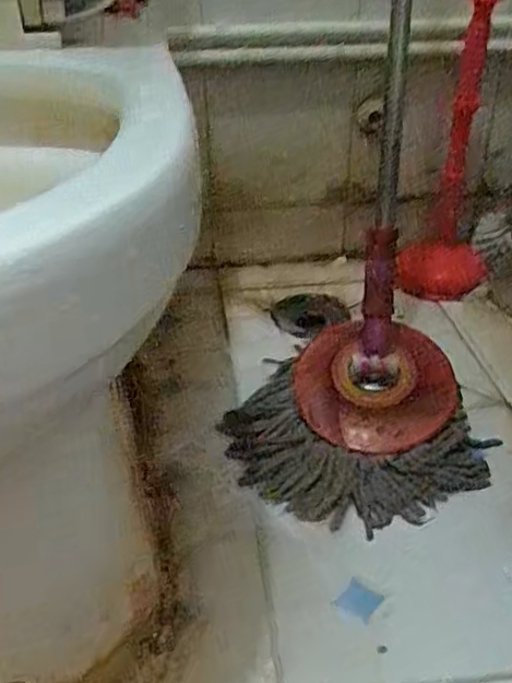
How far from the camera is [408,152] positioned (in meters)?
0.840

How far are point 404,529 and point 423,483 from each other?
53 mm

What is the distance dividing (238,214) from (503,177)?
0.361 m

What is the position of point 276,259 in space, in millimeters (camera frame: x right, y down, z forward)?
(30, -120, 988)

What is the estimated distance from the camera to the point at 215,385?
0.800 metres

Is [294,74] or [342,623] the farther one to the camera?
[294,74]

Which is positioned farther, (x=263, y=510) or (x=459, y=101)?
(x=459, y=101)

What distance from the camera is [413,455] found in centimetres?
65.3

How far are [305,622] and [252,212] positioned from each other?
0.566 meters

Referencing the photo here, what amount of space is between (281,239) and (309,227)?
1.73 inches

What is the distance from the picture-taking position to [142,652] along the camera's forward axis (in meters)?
0.508

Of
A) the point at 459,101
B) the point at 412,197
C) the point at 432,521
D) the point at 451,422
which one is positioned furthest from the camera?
the point at 412,197

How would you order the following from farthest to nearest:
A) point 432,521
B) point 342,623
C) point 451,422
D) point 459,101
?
point 459,101 → point 451,422 → point 432,521 → point 342,623

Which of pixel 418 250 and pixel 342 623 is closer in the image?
pixel 342 623

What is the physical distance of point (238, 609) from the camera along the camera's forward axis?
553 millimetres

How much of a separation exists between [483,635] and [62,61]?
531mm

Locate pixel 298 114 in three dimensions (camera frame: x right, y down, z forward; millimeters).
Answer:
(54, -287, 851)

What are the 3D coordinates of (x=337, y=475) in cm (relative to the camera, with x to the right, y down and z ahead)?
(7.6, 12.5, 64.0)

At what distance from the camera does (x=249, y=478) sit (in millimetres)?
651

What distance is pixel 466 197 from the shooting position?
0.924 m

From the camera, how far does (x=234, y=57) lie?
781 millimetres

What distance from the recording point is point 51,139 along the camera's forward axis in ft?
1.919

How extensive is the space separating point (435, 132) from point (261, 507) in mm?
504
